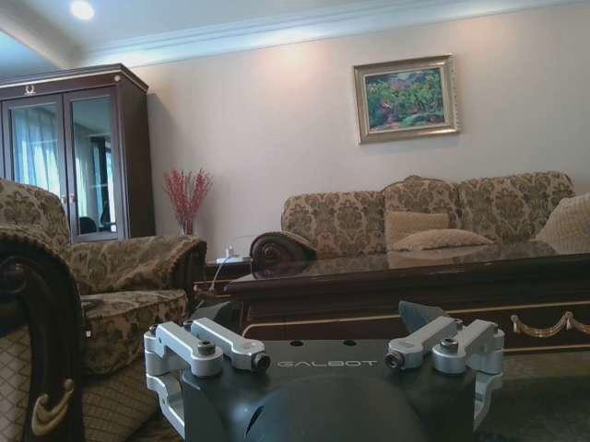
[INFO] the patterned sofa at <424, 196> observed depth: 271 centimetres
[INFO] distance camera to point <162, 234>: 320 centimetres
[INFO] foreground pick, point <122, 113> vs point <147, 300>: point <147, 300>
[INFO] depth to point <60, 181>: 288 centimetres
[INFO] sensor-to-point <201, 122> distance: 324 centimetres
